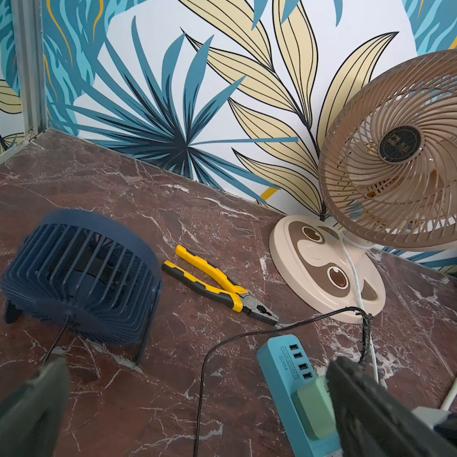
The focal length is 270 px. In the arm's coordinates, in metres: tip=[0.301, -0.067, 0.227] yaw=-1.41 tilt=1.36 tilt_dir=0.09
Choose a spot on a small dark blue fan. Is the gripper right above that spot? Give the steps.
Small dark blue fan: at (83, 275)
Going straight down, the gripper lands: below the image
Gap right in the image ≈ -0.060 m
Gap up in the image ≈ 0.088 m
Image right, in the arm's axes = (cos(yaw), sin(yaw)) = (cos(-1.41), sin(-1.41)) = (0.160, -0.987)
Image up, in the arm's axes = (-sin(yaw), cos(yaw)) = (0.987, 0.160)
Move = gap right × image right + gap up × image up = -0.060 × (0.160, -0.987) + 0.088 × (0.987, 0.160) = (0.077, 0.073) m
Target = tip + move = (0.301, -0.067) + (0.077, 0.073) = (0.378, 0.006) m
Length of the move = √(0.077² + 0.073²) = 0.106 m
Lined up (within 0.02 m)? 0.106 ≥ 0.02, so no
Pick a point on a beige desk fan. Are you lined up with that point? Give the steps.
Beige desk fan: at (429, 151)
Going straight down, the gripper lands: below the image
Gap right in the image ≈ 0.282 m
Gap up in the image ≈ 0.256 m
Image right, in the arm's axes = (cos(yaw), sin(yaw)) = (cos(-1.41), sin(-1.41)) = (0.160, -0.987)
Image up, in the arm's axes = (-sin(yaw), cos(yaw)) = (0.987, 0.160)
Move = gap right × image right + gap up × image up = 0.282 × (0.160, -0.987) + 0.256 × (0.987, 0.160) = (0.298, -0.237) m
Target = tip + move = (0.301, -0.067) + (0.298, -0.237) = (0.599, -0.304) m
Length of the move = √(0.298² + (-0.237)²) = 0.381 m
Lined up (within 0.02 m)? 0.381 ≥ 0.02, so no
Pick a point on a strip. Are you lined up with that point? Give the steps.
Strip: at (284, 372)
Going straight down, the gripper lands: below the image
Gap right in the image ≈ 0.172 m
Gap up in the image ≈ 0.091 m
Image right, in the arm's axes = (cos(yaw), sin(yaw)) = (cos(-1.41), sin(-1.41)) = (0.160, -0.987)
Image up, in the arm's axes = (-sin(yaw), cos(yaw)) = (0.987, 0.160)
Move = gap right × image right + gap up × image up = 0.172 × (0.160, -0.987) + 0.091 × (0.987, 0.160) = (0.117, -0.155) m
Target = tip + move = (0.301, -0.067) + (0.117, -0.155) = (0.418, -0.222) m
Length of the move = √(0.117² + (-0.155)²) = 0.194 m
Lined up (within 0.02 m)? 0.194 ≥ 0.02, so no
